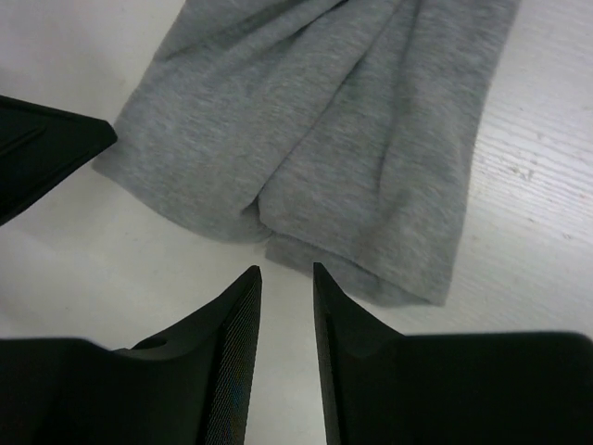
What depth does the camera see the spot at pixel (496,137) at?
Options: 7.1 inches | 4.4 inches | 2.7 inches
7.1 inches
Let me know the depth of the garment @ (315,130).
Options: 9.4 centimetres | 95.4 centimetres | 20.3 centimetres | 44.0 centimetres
20.3 centimetres
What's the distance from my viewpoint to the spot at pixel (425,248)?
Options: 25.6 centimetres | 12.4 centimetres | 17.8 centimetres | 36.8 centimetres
17.8 centimetres
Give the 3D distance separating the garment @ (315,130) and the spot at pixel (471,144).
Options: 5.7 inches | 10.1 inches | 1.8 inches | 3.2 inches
3.2 inches
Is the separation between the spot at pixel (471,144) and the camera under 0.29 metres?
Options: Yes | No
Yes
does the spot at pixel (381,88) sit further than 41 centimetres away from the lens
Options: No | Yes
No
